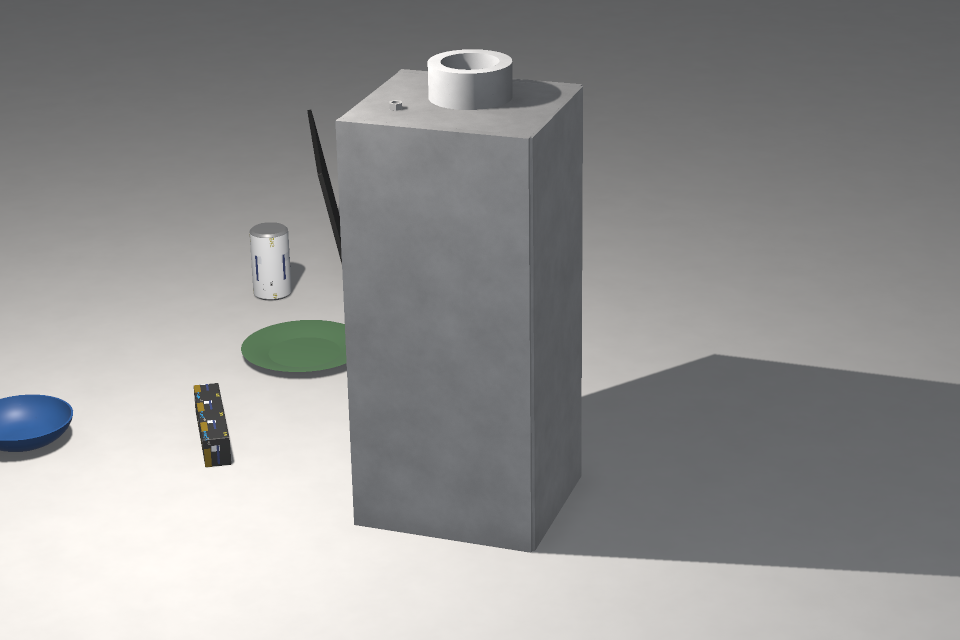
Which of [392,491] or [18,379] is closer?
[392,491]

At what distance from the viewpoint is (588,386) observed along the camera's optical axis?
10.441 feet

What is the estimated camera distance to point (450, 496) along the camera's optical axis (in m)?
2.723

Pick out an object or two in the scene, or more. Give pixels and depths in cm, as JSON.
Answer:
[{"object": "plate", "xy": [297, 346], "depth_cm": 332.9}]

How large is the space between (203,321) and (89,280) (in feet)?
0.963

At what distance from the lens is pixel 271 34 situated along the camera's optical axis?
16.595 ft

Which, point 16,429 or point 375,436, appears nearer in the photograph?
point 375,436

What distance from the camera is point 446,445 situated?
269.4cm

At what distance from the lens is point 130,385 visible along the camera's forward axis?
3.212 metres

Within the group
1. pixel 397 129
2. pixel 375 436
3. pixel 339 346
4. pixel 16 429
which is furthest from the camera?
pixel 339 346

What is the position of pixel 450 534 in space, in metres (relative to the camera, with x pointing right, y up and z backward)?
(-0.040, -0.289, -2.747)

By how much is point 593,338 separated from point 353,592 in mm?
860

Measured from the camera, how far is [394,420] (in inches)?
106.51

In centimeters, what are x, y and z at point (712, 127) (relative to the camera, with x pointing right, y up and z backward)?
(49.4, 40.9, -433.9)

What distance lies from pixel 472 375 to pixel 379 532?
28.4 cm

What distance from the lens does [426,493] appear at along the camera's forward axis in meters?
2.734

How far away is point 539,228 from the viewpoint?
2562 millimetres

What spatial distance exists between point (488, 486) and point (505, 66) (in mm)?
552
